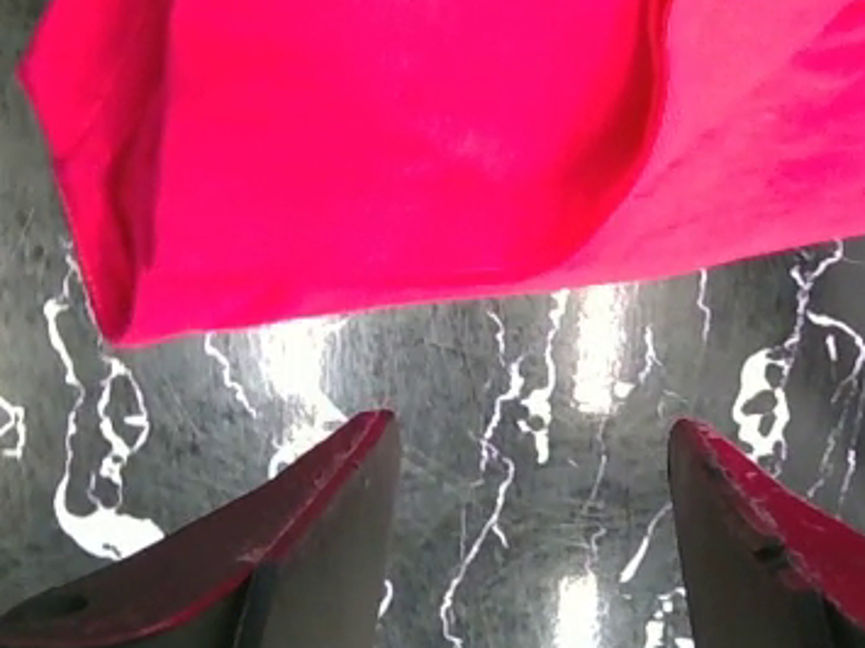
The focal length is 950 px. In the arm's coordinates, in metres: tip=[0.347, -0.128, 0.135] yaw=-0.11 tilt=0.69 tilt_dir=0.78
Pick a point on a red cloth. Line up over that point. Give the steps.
Red cloth: pixel (434, 6)
Where the gripper would land: (347, 264)
Error right in the picture ≈ 0.026 m
Error up in the picture ≈ 0.060 m
Picture right, in the arm's axes = (cos(yaw), sin(yaw)) = (cos(-0.11), sin(-0.11)) = (0.994, -0.110)
Picture up, in the arm's axes = (-sin(yaw), cos(yaw)) = (0.110, 0.994)
Move = error right × picture right + error up × picture up = 0.026 × (0.994, -0.110) + 0.060 × (0.110, 0.994) = (0.032, 0.057) m
Goal = tip + move = (0.347, -0.128) + (0.032, 0.057) = (0.379, -0.071) m
Length of the move = √(0.032² + 0.057²) = 0.065 m
Lined up already (within 0.02 m)? 0.065 ≥ 0.02, so no
